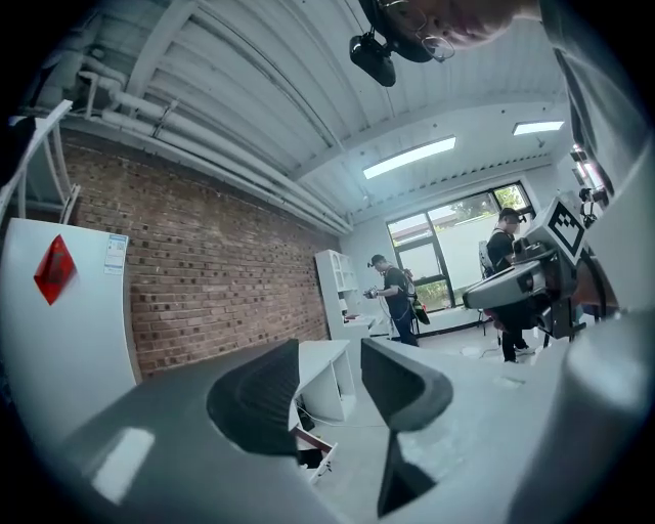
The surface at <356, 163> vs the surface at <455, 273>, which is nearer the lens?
The surface at <356, 163>.

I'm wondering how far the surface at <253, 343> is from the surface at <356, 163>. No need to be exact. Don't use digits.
Two hundred forty-five centimetres.

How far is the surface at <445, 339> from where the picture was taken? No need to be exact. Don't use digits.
Two hundred seventeen centimetres.

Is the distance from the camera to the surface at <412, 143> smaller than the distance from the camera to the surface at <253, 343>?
No.

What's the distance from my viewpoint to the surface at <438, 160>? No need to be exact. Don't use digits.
One hundred ninety-two centimetres.

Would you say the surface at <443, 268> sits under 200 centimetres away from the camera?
No.

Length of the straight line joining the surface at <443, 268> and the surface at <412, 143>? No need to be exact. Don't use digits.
Two hundred thirty-nine centimetres.

